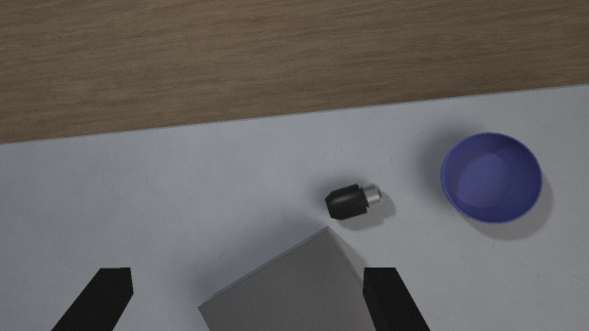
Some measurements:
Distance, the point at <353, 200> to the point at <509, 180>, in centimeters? 11.6 cm
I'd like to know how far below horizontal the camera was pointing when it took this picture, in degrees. 83°
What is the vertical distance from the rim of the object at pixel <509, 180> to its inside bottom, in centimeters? 2.0 cm
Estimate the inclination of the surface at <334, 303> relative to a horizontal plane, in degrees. 0°
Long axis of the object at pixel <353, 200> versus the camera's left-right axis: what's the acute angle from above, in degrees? 17°
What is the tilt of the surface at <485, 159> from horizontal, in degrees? 0°
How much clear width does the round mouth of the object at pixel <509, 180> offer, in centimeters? 6.1 cm
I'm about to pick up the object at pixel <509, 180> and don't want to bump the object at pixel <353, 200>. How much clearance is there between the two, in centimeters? 4.2 cm
